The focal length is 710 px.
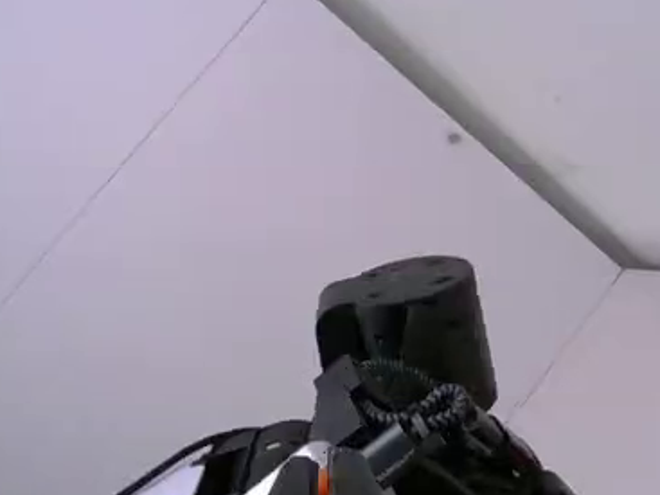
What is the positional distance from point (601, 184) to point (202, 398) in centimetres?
56.3

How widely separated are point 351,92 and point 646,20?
0.398m

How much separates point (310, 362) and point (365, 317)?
0.638 m

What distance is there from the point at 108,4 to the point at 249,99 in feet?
0.686

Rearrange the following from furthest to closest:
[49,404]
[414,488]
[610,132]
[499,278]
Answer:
[499,278]
[49,404]
[610,132]
[414,488]

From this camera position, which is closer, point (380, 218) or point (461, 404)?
point (461, 404)

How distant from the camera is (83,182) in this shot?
33.83 inches

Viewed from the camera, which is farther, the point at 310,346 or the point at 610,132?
the point at 310,346

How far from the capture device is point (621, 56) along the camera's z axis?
0.660 metres

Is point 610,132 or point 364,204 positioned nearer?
point 610,132

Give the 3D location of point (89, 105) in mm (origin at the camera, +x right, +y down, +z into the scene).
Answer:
(-297, -175, 861)

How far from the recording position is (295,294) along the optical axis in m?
0.903

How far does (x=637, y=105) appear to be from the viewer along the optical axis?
0.704 m

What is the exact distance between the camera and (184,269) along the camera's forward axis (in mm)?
878

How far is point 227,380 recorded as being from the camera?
2.908 feet

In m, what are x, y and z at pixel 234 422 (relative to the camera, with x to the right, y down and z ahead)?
(-0.120, 0.218, 0.887)

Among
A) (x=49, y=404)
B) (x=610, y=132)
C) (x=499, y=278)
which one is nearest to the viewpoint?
(x=610, y=132)

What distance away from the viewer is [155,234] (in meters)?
0.873

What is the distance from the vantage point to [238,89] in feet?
2.927

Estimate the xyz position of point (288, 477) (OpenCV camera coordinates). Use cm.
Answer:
(-0.5, 2.7, 8.3)

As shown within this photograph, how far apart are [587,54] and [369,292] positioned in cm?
51.0

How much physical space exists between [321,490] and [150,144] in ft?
2.745

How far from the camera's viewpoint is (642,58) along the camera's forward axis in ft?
2.109
